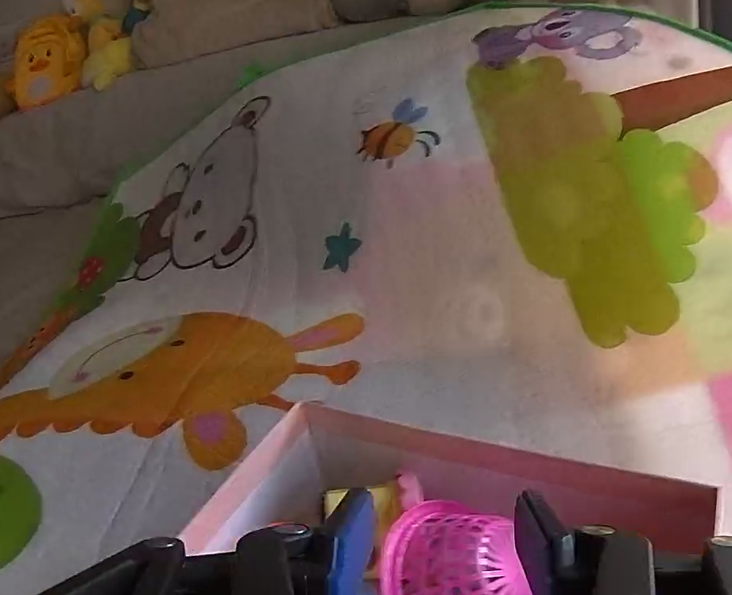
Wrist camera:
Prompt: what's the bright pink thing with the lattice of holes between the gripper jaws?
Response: It's a small plastic basket.

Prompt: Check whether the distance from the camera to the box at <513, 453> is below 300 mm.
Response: yep

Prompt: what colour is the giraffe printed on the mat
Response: orange

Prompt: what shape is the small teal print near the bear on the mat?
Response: a five-pointed star

